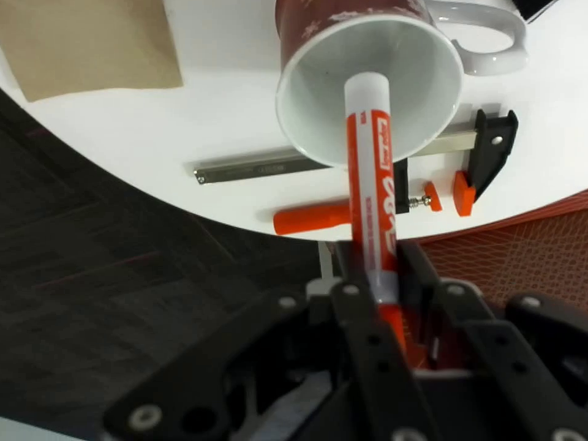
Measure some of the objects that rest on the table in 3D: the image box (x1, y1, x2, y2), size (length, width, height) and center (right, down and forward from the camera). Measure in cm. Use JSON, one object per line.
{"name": "black object", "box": [467, 110, 518, 201], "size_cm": [8.2, 2.8, 2.2], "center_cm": [15.9, -5.7, 37.3]}

